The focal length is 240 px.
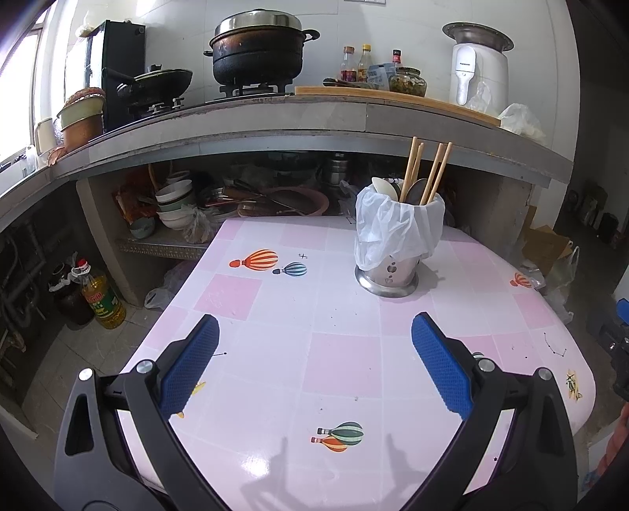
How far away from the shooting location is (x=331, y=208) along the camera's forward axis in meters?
0.747

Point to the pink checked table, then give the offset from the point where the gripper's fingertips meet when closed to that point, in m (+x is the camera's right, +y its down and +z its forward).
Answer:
(315, 362), offset (-0.001, 0.112, 0.160)

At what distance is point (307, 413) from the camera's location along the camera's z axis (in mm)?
230

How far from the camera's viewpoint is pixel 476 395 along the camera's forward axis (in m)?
0.056

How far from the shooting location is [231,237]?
0.519 m

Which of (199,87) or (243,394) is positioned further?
(199,87)

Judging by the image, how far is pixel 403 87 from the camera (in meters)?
0.600

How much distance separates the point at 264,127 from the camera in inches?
16.34

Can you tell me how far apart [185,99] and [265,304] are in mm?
1066

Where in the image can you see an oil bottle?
(102,298)

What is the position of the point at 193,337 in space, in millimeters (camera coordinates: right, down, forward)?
(-52, 37, 88)

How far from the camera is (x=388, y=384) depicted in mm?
260

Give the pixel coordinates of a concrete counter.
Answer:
(275, 118)

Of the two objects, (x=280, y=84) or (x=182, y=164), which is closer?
(x=280, y=84)

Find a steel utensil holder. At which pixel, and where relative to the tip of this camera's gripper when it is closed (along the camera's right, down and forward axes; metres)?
[387, 275], offset (0.115, 0.006, 0.248)

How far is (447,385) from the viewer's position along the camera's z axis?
0.236 feet

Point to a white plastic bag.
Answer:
(397, 227)

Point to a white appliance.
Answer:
[478,58]

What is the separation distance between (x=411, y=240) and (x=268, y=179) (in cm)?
66.3

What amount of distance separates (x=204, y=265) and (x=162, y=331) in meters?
0.172

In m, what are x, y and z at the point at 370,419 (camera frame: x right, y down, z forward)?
(0.062, 0.194, 0.222)

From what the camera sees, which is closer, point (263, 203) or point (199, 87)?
point (263, 203)

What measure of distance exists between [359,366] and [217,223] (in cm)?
63.1
